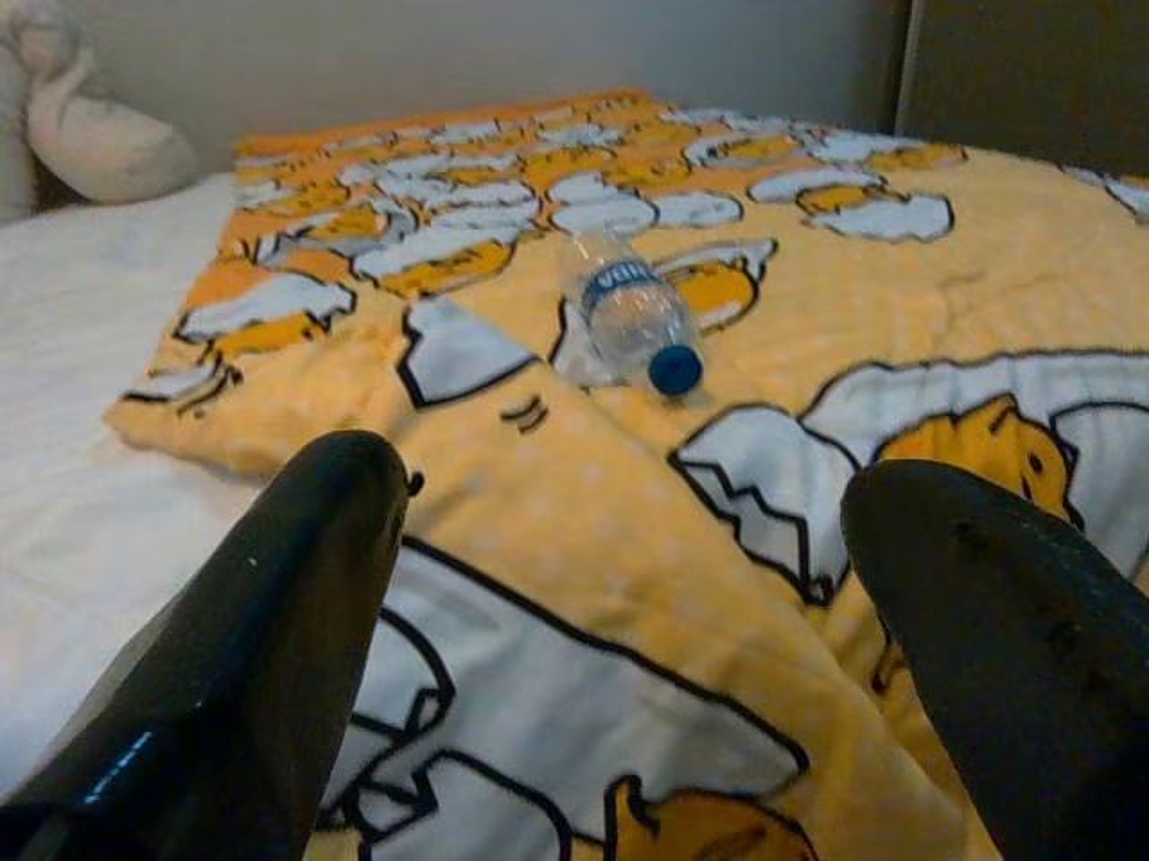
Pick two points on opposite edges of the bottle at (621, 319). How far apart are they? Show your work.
True size ~ 6.1 cm
Endpoints: (590, 341), (672, 286)
Size in the image = sqrt((672 - 590)**2 + (341 - 286)**2) = 99 px
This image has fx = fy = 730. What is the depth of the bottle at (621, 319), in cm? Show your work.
Depth = focal length * true size / size in the image = 730 * 6.1 / 99 = 45.0 cm
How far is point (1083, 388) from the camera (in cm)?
43.3
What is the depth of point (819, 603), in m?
0.364
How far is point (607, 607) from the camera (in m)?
0.312
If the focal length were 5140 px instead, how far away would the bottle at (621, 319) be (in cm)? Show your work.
Depth = focal length * true size / size in the image = 5140 * 6.1 / 99 = 316.7 cm
